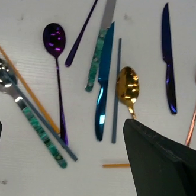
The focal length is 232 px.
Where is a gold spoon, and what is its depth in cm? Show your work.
Pixel: (127, 84)
Edge pixels: (128, 66), (128, 108)
Apparent size = 108 - 66 = 42 px
Actual size ~ 7.2 cm
Depth = focal length * actual size / apparent size = 232 * 7.2 / 42 = 39.8 cm
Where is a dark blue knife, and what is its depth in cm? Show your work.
Pixel: (168, 57)
Edge pixels: (163, 8), (172, 113)
Apparent size = sqrt((172 - 163)**2 + (113 - 8)**2) = 105 px
Actual size ~ 20.1 cm
Depth = focal length * actual size / apparent size = 232 * 20.1 / 105 = 44.4 cm
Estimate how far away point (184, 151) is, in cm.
8.9
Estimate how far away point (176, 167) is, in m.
0.079
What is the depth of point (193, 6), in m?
0.450
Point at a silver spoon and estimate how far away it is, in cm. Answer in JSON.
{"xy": [0, 73], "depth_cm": 35.8}
